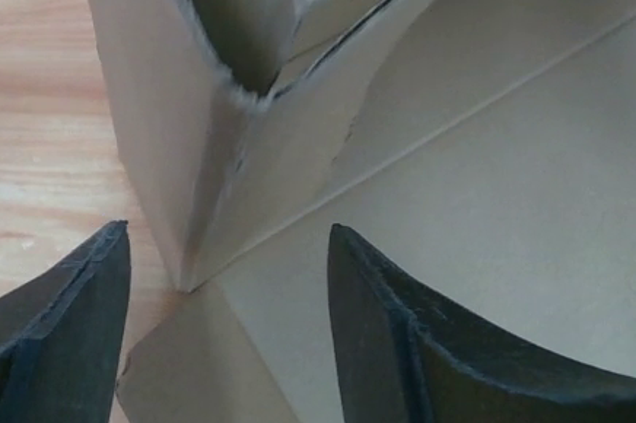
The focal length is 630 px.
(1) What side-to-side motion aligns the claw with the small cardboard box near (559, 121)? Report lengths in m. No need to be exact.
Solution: Right 0.14 meters
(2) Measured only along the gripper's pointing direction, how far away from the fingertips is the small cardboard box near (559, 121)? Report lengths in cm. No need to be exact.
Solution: Roughly 10 centimeters
